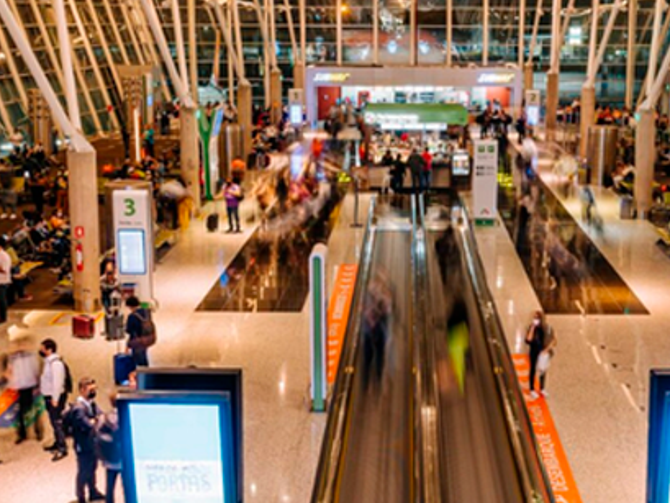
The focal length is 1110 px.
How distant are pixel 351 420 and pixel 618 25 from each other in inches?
2074

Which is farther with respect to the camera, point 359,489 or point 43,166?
point 43,166

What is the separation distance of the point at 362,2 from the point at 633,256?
131ft

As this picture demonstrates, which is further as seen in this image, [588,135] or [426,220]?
[588,135]

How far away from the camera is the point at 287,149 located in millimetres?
44769

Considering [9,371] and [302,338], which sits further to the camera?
[302,338]

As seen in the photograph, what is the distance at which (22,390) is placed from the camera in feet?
43.4

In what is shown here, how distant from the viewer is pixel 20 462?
1266 cm

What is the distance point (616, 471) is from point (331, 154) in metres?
32.7

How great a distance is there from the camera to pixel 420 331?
17492 mm

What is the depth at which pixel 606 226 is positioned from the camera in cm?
2768

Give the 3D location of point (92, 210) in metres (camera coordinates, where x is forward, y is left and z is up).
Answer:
(18.97, 4.04, 0.69)

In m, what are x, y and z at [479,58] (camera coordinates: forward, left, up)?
(61.35, -8.05, 10.80)

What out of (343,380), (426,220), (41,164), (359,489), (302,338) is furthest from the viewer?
(41,164)

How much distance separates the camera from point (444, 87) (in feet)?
184

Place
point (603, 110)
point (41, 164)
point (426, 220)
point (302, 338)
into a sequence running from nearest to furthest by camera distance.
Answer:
1. point (302, 338)
2. point (426, 220)
3. point (41, 164)
4. point (603, 110)

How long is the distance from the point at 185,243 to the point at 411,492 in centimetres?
1544

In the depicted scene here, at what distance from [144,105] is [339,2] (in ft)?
61.1

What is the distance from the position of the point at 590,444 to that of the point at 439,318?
19.8ft

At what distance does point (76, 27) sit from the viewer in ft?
169

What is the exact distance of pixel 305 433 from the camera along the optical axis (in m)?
13.2

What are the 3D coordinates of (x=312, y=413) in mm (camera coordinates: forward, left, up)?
(13848, 277, -2012)

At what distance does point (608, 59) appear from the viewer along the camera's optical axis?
6155 centimetres
